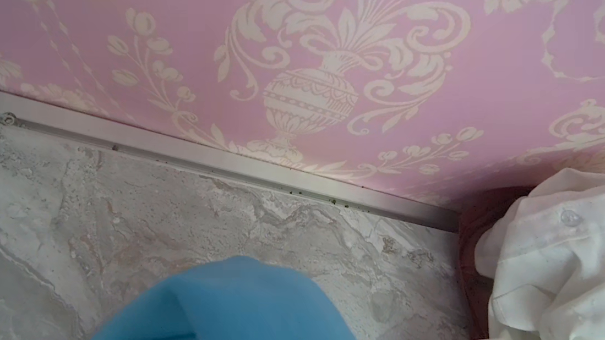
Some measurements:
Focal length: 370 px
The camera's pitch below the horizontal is 59 deg.
